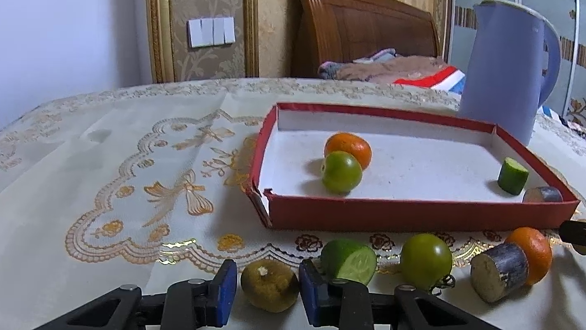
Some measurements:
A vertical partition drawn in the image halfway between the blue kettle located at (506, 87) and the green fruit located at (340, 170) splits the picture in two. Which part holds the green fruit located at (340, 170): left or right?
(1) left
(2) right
1
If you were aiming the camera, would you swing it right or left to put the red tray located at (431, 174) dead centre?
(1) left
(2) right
2
